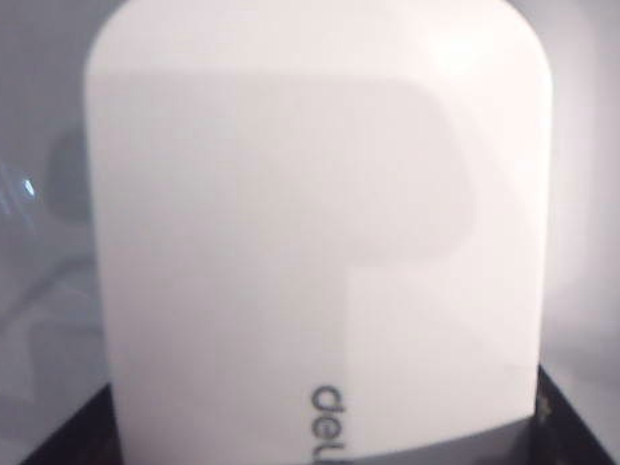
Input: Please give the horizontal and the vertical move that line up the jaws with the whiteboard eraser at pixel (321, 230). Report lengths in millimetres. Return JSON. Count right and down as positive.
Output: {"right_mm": -2, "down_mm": -26}
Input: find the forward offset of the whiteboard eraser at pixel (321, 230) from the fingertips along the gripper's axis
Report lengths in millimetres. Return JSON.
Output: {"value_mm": 6}
